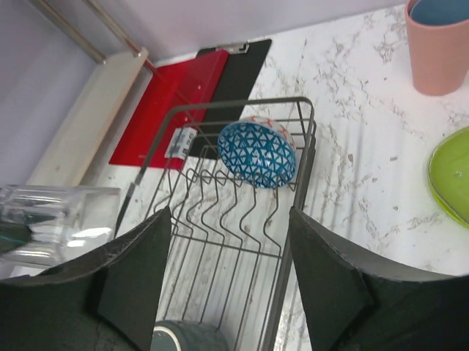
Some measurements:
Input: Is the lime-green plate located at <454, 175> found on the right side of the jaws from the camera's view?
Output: Yes
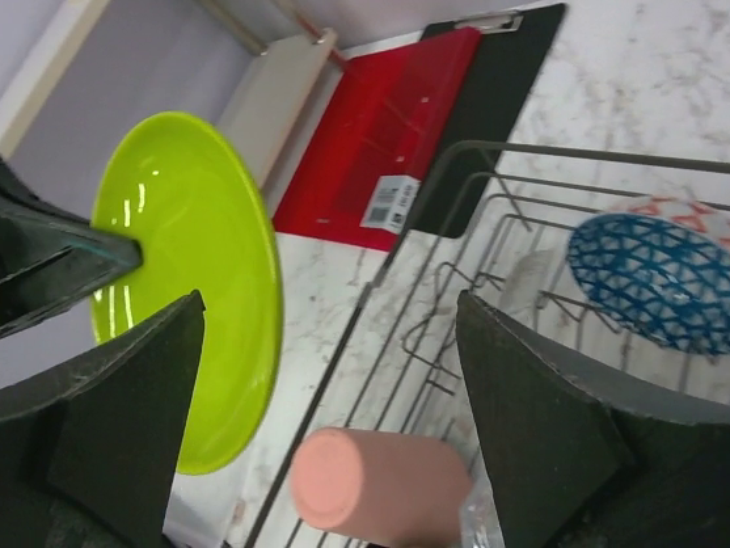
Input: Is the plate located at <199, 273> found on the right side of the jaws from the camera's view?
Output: No
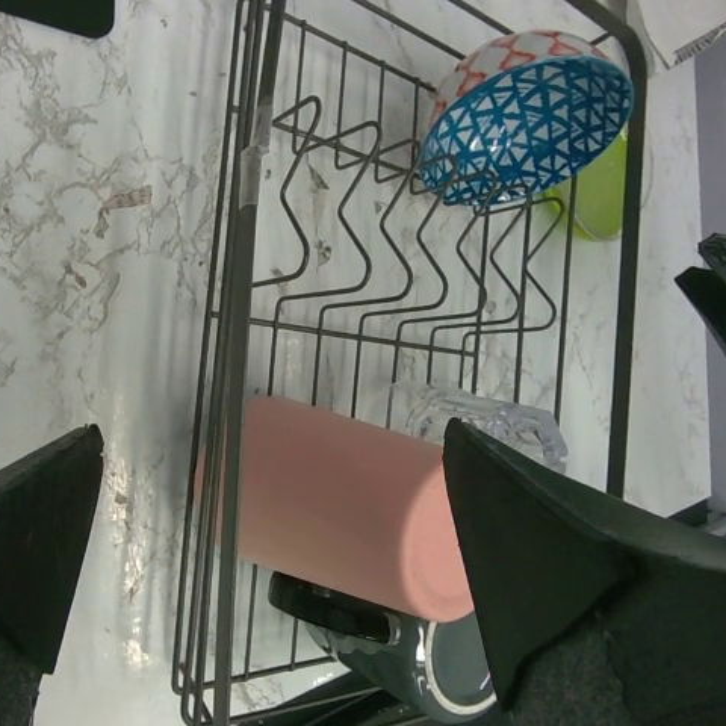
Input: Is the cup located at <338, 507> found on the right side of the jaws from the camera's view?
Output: Yes
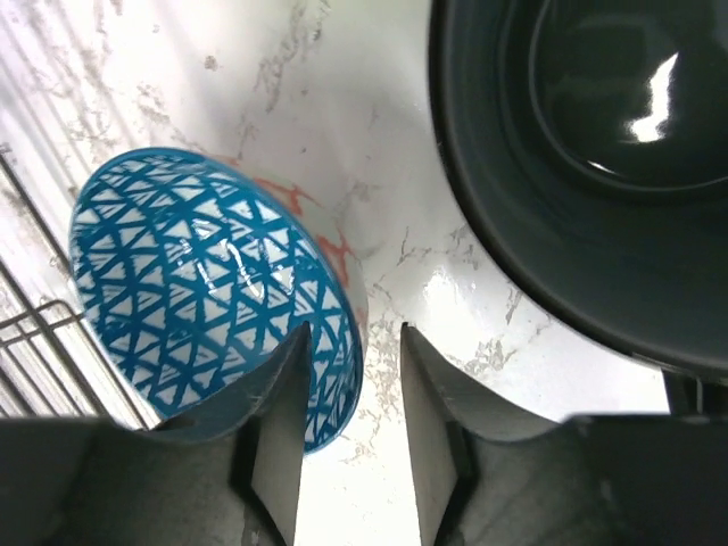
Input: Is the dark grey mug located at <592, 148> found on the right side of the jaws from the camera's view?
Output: Yes
